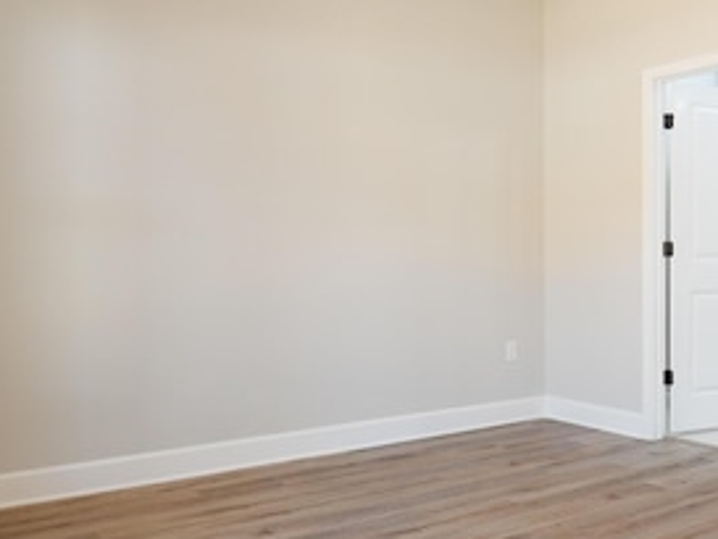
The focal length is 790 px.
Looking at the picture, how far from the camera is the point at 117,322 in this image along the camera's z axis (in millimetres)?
3816

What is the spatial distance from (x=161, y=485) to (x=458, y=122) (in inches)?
98.6

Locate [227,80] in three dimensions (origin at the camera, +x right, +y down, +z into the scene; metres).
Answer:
(-0.60, -0.92, 4.04)

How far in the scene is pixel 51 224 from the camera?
369 cm

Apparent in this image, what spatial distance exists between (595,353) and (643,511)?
66.6 inches

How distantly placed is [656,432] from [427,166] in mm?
2012

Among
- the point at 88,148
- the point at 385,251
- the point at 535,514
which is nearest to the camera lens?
the point at 535,514

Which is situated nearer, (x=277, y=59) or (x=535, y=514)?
(x=535, y=514)

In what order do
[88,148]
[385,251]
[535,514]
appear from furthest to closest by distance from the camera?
1. [385,251]
2. [88,148]
3. [535,514]

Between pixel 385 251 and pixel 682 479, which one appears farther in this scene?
pixel 385 251

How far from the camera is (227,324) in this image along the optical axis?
405cm

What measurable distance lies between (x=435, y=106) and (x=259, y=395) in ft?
6.21

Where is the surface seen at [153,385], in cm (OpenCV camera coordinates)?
(-89, 53, 390)

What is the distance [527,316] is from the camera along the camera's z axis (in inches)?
194

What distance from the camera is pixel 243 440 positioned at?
13.4 ft

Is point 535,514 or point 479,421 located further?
point 479,421

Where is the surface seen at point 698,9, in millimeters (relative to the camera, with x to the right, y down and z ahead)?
(1787, -1385, 3885)

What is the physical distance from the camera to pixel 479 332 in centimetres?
475

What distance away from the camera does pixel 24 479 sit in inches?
143

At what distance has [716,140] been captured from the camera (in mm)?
4327

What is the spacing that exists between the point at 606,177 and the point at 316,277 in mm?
1796

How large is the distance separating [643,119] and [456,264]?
4.52 ft

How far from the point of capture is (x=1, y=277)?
3.61m
